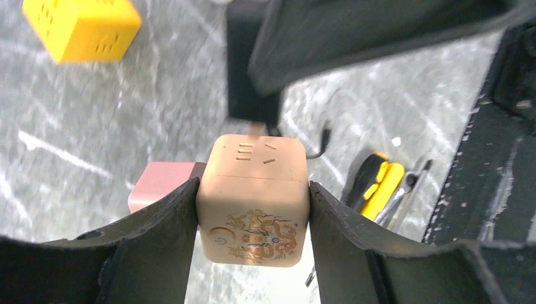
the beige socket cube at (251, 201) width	2.1 in
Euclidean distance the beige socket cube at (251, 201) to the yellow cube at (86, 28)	8.2 in
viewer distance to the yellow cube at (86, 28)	8.6 in
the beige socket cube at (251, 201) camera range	4.9 in
